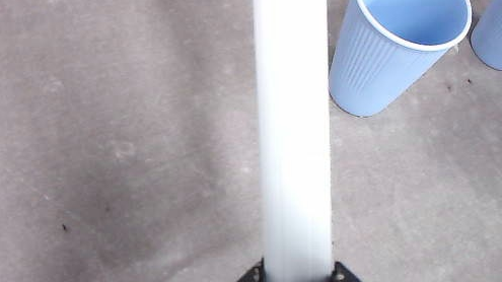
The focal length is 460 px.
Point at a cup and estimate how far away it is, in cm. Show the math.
Position in the image: (409, 7)
Edges: (343, 22), (446, 50)
Apparent span = sqrt((446 - 343)^2 + (50 - 22)^2) = 107 px
Physical span: about 7.3 cm
Depth = focal length * physical span / apparent span = 460 * 7.3 / 107 = 31.4 cm
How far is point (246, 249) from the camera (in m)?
0.32
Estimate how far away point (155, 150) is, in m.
0.34
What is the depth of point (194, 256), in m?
0.31
